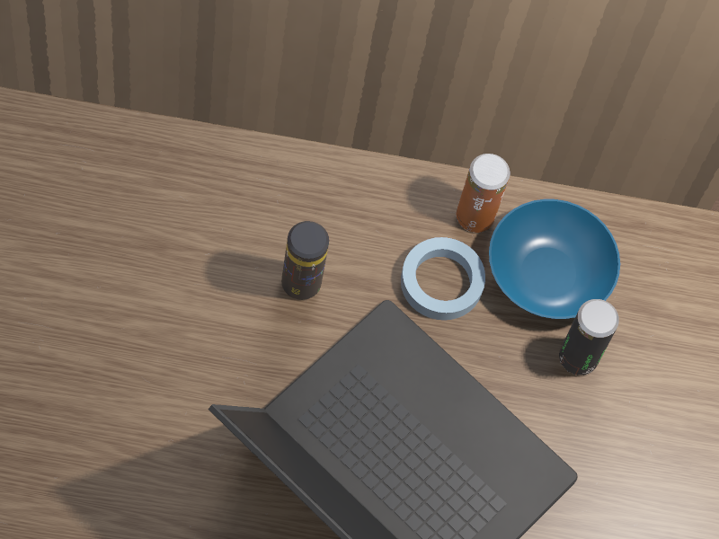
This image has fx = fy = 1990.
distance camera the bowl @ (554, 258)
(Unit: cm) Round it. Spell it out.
Two hundred sixty-eight centimetres
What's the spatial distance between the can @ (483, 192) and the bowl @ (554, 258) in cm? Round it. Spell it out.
Sixteen centimetres
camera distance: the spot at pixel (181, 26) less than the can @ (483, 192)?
No
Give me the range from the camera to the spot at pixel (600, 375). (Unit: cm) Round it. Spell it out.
Two hundred sixty-two centimetres
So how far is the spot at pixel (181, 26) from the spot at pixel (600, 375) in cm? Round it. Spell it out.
Ninety-five centimetres
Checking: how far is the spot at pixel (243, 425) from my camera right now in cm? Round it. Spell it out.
Two hundred thirty-six centimetres
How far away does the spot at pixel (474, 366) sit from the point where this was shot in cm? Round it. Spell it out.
Two hundred sixty-one centimetres
